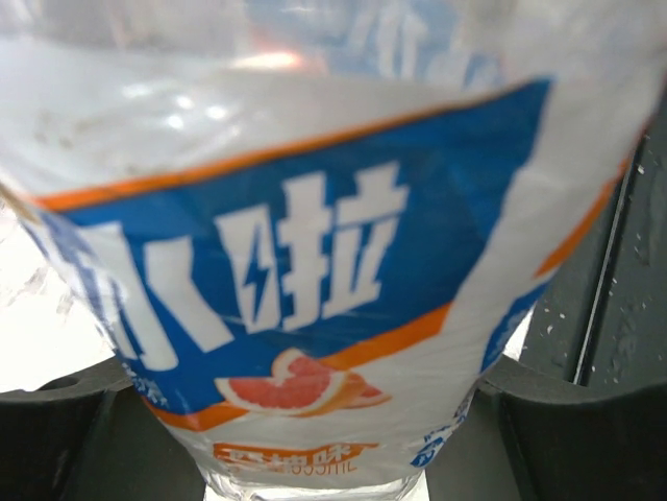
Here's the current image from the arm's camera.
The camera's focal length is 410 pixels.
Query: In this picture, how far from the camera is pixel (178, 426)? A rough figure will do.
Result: 72mm
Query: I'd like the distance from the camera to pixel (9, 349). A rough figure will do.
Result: 283mm
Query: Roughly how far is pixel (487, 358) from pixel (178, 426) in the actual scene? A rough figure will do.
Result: 54mm
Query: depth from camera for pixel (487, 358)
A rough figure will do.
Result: 64mm
